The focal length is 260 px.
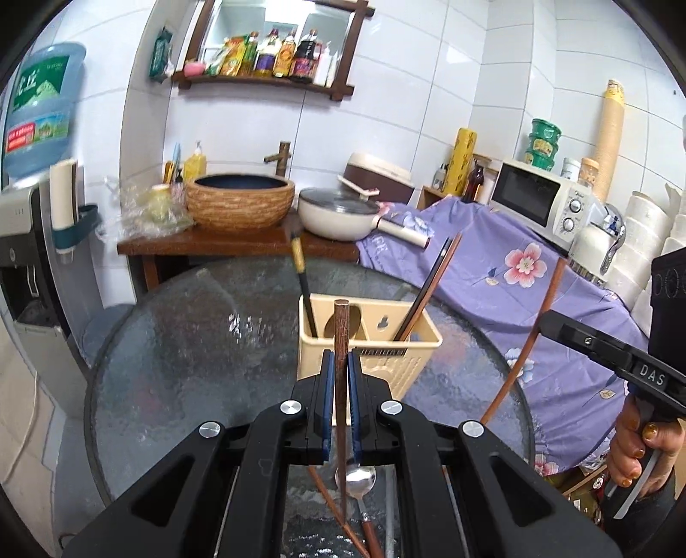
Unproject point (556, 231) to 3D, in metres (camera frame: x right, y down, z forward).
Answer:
(0.751, -0.199, 0.683)

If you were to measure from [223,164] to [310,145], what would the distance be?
0.39 meters

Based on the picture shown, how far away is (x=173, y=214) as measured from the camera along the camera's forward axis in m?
0.67

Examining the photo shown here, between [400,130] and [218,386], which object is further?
[400,130]

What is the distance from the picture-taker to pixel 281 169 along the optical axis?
3.211ft

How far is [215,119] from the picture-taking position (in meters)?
0.84

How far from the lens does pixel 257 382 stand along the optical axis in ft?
1.14

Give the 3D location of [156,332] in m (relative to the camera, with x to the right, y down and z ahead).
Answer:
(-0.323, 0.075, 0.370)

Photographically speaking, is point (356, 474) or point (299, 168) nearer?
point (356, 474)

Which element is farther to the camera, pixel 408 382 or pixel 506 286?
pixel 506 286

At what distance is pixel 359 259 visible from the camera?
0.85 m

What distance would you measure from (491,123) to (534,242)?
28.95 inches

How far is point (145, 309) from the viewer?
1.326ft

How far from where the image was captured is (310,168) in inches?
42.79

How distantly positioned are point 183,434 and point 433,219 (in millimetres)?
1122

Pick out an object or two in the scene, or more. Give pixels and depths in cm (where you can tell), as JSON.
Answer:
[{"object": "cream utensil caddy", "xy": [398, 365], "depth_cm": 25.8}, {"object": "glass tabletop", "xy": [180, 356]}]

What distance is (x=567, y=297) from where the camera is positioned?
22.42 inches

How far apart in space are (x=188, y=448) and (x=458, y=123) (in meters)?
1.57
